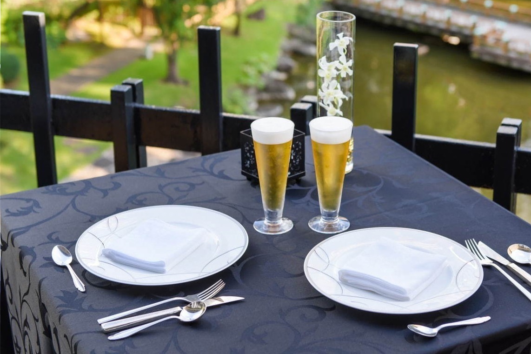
the white dinner plate seen at (370, 301) ↔ the fork seen at (185, 298) distance = 0.9 feet
the tall cylindrical glass vase seen at (335, 68)–the spot at pixel (121, 289) distance = 2.0 feet
depth reading for the white dinner plate seen at (370, 301) = 5.6 feet
sensor-to-tall pilsner beer glass seen at (272, 170) distance = 6.1 feet
